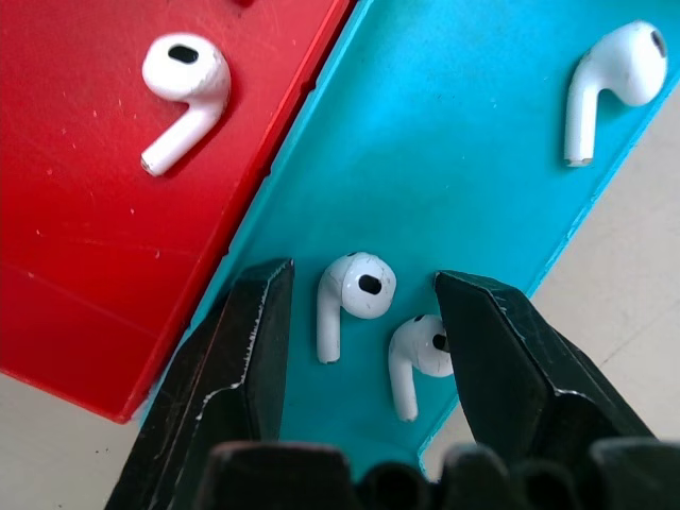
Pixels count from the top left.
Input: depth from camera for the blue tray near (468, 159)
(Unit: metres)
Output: 0.103 metres
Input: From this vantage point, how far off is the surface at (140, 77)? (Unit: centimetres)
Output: 9.2 centimetres
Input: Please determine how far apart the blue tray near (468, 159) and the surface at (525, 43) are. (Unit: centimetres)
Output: 3.0 centimetres
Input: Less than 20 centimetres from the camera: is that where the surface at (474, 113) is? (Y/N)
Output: Y
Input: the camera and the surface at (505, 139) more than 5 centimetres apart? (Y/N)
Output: Y
